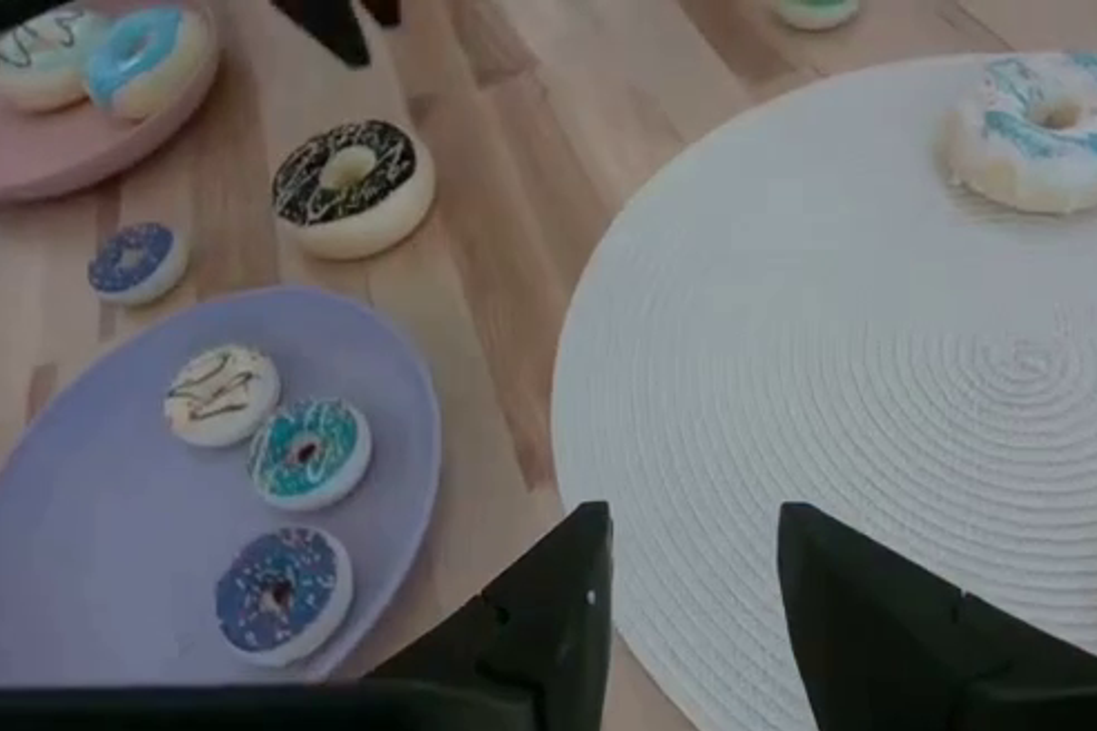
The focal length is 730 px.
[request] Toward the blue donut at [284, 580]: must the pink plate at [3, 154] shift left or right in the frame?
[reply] Right
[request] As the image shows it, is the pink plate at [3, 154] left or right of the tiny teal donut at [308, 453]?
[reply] Left
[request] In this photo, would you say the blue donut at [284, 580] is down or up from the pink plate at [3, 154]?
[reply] Down
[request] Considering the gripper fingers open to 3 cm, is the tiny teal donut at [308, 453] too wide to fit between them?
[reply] Yes
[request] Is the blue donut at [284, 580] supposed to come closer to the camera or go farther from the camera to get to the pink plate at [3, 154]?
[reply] Farther
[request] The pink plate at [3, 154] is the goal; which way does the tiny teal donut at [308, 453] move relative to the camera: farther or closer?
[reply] Farther
